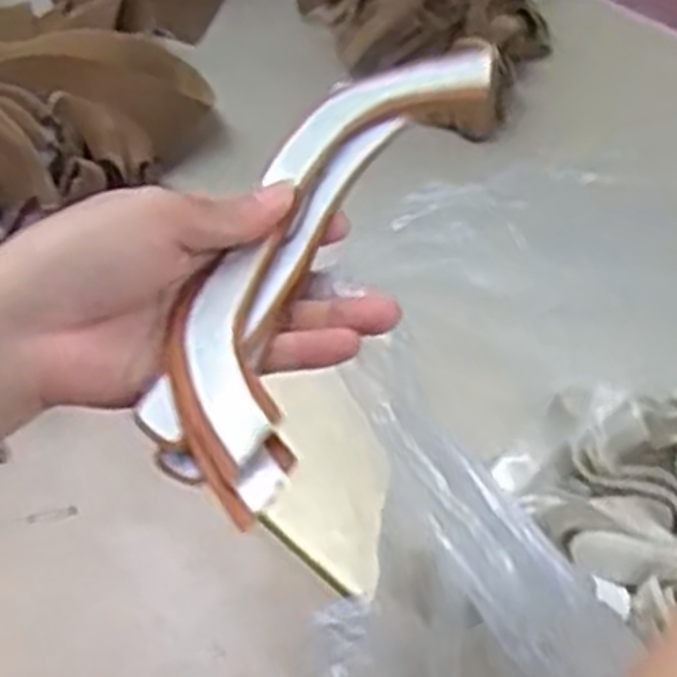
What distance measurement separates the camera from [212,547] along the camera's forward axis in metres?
0.652

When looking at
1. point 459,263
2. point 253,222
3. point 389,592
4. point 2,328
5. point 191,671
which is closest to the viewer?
point 2,328

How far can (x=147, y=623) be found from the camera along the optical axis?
632mm

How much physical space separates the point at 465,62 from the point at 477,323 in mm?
111

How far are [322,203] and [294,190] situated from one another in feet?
0.038

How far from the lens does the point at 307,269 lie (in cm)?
42.2

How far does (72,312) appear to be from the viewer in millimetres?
371

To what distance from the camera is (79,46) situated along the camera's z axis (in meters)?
0.847

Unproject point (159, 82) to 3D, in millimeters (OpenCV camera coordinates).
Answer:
(-138, -196, 854)

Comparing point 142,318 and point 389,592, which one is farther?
point 389,592

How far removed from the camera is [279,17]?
0.947 m

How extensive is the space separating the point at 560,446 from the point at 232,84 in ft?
1.625

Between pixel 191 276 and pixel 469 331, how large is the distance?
144 millimetres

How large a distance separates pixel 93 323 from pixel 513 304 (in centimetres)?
19.2

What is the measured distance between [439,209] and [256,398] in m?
0.118

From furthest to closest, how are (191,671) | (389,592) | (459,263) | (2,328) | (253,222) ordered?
(191,671) → (389,592) → (459,263) → (253,222) → (2,328)

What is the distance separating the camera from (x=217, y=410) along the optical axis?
37.1 centimetres

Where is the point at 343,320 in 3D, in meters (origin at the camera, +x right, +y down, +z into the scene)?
(0.002, -0.007, 0.411)

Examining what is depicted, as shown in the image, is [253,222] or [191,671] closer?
[253,222]

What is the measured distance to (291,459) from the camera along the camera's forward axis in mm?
367

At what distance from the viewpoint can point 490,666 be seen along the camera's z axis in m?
0.509

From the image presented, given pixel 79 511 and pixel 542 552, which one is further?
pixel 79 511

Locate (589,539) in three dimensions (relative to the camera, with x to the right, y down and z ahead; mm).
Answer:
(112, 89, 519)
